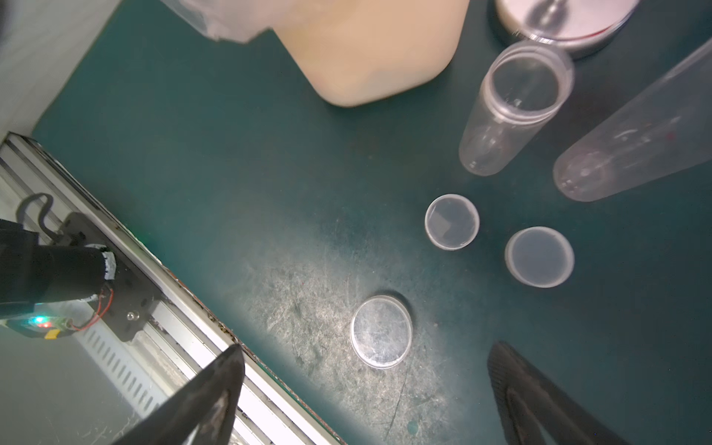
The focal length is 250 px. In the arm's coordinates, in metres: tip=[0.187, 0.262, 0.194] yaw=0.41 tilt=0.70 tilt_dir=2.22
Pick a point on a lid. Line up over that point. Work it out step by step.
Lid: pixel (382, 325)
Spot straight below the gripper: (398, 303)
Error right in the picture ≈ -0.018 m
Error up in the picture ≈ -0.022 m
Picture right, in the arm's axes = (cos(yaw), sin(yaw)) = (cos(0.41), sin(0.41)) = (0.917, 0.399)
Picture up, in the arm's axes = (-sin(yaw), cos(yaw)) = (-0.399, 0.917)
Move = error right × picture right + error up × picture up = -0.018 × (0.917, 0.399) + (-0.022) × (-0.399, 0.917) = (-0.008, -0.027) m
Target = tip + move = (0.187, 0.262) + (-0.008, -0.027) = (0.179, 0.235) m
Distance to move = √((-0.008)² + (-0.027)²) = 0.028 m
Lined up already (within 0.02 m)? 0.028 ≥ 0.02, so no
